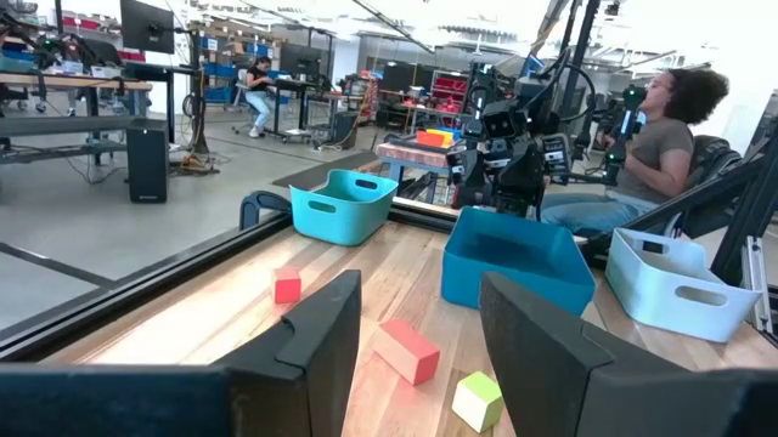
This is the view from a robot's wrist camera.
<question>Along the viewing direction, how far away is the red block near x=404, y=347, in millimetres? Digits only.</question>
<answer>353</answer>
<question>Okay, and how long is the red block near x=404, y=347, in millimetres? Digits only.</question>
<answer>64</answer>
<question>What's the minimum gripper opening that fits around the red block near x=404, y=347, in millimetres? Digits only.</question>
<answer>38</answer>
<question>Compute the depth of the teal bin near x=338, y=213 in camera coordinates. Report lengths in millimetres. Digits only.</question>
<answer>597</answer>
